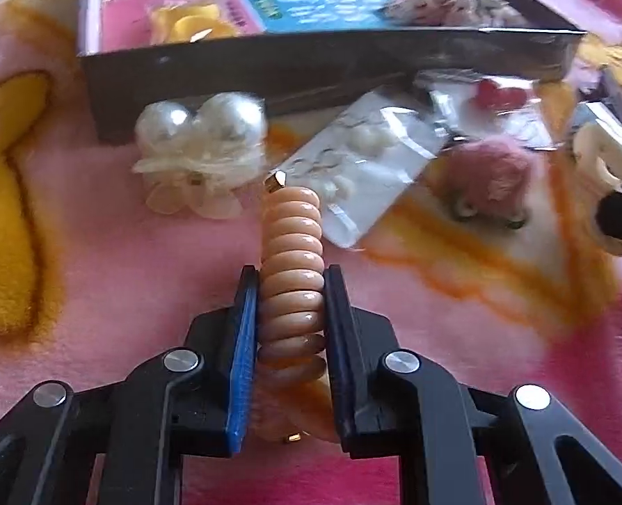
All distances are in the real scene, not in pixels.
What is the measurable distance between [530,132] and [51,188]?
0.220 meters

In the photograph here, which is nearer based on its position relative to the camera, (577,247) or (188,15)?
(577,247)

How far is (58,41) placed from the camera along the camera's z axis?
19.6 cm

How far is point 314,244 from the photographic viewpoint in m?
0.117

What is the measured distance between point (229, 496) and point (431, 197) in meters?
0.131

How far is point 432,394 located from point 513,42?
0.664ft

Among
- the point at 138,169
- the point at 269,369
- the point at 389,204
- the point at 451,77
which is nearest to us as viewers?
the point at 269,369

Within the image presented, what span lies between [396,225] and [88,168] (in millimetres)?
118

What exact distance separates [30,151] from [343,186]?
0.409ft

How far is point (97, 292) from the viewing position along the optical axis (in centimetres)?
12.0

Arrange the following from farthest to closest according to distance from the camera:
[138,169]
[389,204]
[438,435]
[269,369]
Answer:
1. [389,204]
2. [138,169]
3. [269,369]
4. [438,435]

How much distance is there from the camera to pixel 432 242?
0.512ft

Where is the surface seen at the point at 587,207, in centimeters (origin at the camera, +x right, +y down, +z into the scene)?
(12.1, -1.4, 15.9)

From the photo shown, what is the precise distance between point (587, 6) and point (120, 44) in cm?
55.1

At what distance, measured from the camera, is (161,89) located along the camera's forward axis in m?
0.143

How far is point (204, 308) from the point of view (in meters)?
0.125

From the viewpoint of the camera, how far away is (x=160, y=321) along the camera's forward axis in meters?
0.120

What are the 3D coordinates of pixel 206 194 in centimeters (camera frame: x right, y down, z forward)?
(-3.5, -1.9, 13.9)

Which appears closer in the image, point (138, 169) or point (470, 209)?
point (138, 169)

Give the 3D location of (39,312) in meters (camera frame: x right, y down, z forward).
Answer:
(-0.081, 0.022, 0.111)

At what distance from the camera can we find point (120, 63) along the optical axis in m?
0.127

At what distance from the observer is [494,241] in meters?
0.161

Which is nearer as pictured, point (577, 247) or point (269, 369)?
point (269, 369)
